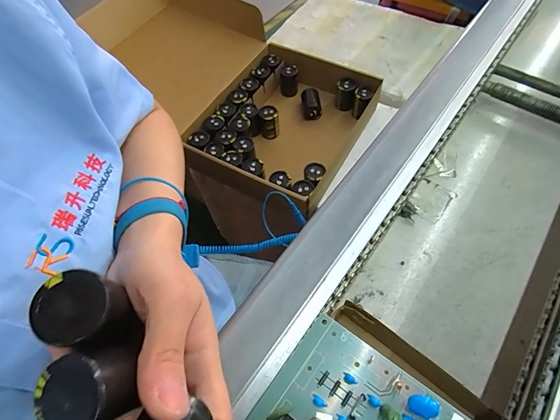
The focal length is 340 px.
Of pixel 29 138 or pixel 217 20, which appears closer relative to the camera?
pixel 29 138

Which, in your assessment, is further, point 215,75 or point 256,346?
point 215,75

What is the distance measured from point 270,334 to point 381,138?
20.5 cm

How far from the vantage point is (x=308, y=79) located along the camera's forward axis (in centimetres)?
70.7

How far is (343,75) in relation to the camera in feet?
2.15

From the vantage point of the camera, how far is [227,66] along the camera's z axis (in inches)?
30.76

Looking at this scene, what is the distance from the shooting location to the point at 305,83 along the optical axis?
0.72 meters

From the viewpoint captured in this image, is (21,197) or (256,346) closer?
(21,197)

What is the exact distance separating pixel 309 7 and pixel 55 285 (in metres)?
0.90

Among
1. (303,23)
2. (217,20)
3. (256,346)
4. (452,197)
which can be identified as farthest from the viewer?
(303,23)

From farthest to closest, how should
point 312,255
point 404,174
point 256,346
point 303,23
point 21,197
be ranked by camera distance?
point 303,23
point 404,174
point 312,255
point 256,346
point 21,197

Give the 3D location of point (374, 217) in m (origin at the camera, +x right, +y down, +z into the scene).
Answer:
(0.078, 0.007, 0.280)

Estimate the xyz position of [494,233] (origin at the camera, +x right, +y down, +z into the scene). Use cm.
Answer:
(24.5, 2.7, 38.4)

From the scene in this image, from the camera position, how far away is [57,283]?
161 mm

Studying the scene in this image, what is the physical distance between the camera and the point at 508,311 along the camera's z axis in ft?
1.11

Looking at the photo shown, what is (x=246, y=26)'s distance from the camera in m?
0.70

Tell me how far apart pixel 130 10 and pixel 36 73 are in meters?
0.73

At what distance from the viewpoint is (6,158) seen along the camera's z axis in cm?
19.3

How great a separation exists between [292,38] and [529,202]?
65.1 cm

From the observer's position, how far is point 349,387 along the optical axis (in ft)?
0.73

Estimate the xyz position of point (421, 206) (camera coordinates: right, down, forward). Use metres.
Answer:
(0.170, -0.004, 0.407)

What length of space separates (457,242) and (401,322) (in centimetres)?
11.7

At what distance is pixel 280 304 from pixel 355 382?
7.0cm
